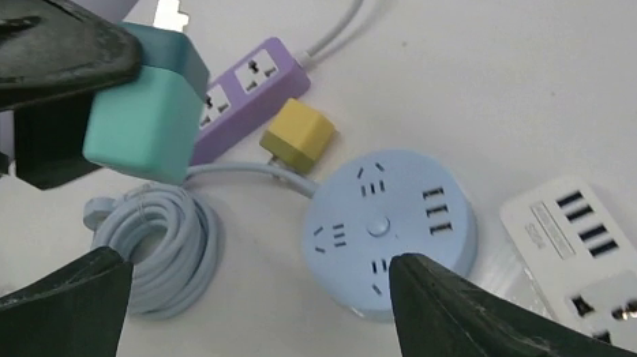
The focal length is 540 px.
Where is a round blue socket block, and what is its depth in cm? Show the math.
Location: (393, 202)
Endpoints: (313, 274), (459, 188)
Size in the image = sqrt((459 - 313)^2 + (274 - 188)^2) = 169 px
True size ≈ 10.3 cm
Distance = focal length * true size / size in the image = 540 * 10.3 / 169 = 32.9 cm
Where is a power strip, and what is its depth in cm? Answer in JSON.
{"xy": [602, 290], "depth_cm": 25.8}
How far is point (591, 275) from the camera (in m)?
0.26
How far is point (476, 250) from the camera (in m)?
0.32
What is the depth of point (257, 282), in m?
0.40
